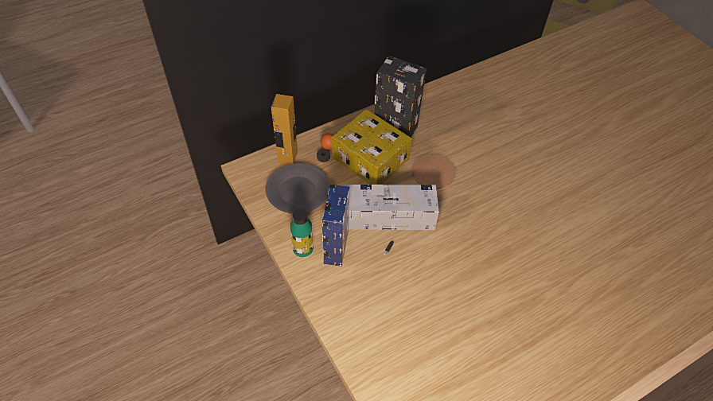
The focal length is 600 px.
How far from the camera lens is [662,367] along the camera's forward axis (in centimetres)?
90.0

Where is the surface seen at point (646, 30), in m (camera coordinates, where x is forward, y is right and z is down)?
(1.761, 0.856, -0.501)

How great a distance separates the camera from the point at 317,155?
4.676 feet

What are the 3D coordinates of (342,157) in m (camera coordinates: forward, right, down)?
(1.404, -0.033, -0.100)

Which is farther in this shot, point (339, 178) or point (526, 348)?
point (339, 178)

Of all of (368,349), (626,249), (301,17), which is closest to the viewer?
(368,349)

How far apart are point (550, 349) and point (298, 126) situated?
1132mm

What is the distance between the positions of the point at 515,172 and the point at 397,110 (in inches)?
12.52

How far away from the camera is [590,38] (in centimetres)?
173.2

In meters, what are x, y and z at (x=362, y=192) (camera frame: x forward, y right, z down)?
(1.290, 0.013, -0.018)

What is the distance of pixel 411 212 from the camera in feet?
4.16

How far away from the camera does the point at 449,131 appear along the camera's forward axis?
1.50 metres

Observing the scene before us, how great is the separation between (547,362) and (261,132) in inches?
45.12

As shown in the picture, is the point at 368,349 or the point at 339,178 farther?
the point at 339,178

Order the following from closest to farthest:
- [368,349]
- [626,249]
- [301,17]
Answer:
[368,349] → [626,249] → [301,17]

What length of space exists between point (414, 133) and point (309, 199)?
331mm

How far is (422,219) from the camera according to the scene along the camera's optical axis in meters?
1.29

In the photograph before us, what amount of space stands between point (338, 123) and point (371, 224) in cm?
33.0

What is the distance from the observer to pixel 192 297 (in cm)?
210.2

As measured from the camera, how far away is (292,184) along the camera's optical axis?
138.3 cm

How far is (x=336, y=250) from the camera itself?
121.2cm

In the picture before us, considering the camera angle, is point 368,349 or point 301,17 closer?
point 368,349

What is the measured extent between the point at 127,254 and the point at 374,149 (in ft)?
4.13
